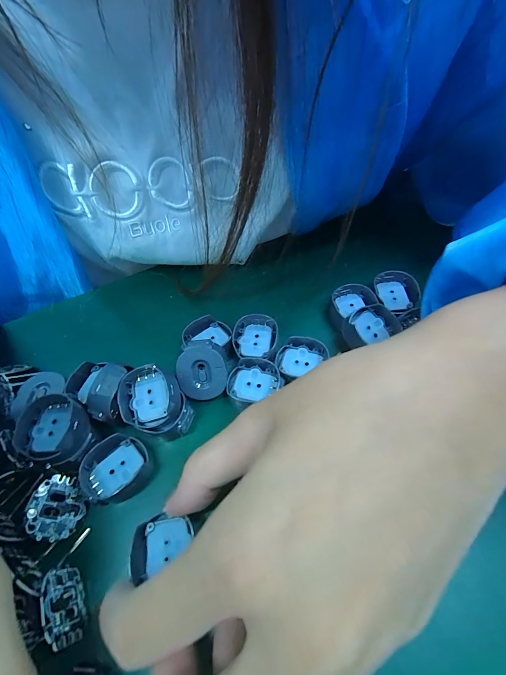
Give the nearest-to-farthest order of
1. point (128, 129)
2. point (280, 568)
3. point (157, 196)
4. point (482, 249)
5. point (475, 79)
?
1. point (280, 568)
2. point (482, 249)
3. point (475, 79)
4. point (128, 129)
5. point (157, 196)

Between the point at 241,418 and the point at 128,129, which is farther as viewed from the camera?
the point at 128,129

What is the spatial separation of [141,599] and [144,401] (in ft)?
0.262

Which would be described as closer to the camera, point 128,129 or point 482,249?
point 482,249

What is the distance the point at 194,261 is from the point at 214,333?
54 millimetres

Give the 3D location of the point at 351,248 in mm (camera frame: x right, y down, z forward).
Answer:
(65, -58, 200)

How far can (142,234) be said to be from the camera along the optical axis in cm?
18.5

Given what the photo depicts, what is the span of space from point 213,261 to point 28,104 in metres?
0.110

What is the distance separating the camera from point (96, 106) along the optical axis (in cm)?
14.1

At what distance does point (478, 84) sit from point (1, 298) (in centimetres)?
29.4

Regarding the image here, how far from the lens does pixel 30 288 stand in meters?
0.214

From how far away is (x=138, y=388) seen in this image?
5.78 inches

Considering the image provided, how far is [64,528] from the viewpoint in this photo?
0.417ft

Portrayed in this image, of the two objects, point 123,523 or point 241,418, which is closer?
point 241,418

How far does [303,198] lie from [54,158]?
13.0 centimetres

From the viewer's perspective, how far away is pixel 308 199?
0.558 feet

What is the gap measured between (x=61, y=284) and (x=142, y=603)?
0.657ft

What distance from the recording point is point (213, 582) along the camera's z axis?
0.067 metres

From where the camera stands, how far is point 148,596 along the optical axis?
0.077 meters

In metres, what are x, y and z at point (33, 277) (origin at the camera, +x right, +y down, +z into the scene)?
(-0.148, -0.041, 0.206)

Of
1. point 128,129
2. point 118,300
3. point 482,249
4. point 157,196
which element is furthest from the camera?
point 118,300

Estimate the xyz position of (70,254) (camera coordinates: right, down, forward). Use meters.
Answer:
(-0.112, -0.052, 0.189)

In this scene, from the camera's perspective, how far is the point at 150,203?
0.179 meters
